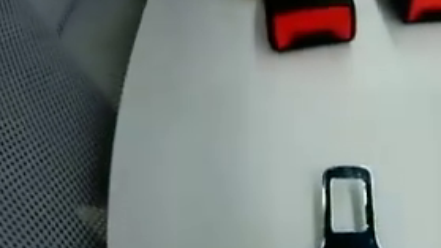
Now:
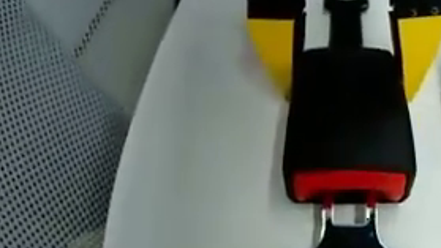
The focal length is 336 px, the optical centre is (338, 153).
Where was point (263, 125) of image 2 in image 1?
[242, 19]
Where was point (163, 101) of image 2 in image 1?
[160, 23]
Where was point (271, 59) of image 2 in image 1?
out of view
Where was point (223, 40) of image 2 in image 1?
out of view
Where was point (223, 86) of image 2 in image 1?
[207, 4]
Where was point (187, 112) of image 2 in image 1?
[181, 24]
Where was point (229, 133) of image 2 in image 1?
[217, 28]
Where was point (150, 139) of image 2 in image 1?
[154, 47]
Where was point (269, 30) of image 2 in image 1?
out of view
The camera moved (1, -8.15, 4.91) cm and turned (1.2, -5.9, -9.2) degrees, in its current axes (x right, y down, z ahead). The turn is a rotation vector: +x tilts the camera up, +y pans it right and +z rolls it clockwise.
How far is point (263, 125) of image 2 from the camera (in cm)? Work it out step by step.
In image 1: (242, 19)
Lens distortion: too large to triangulate
Depth by eye ≈ 17.0 cm
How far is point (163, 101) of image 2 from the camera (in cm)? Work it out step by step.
In image 1: (160, 23)
Lens distortion: too large to triangulate
Depth by eye ≈ 17.9 cm
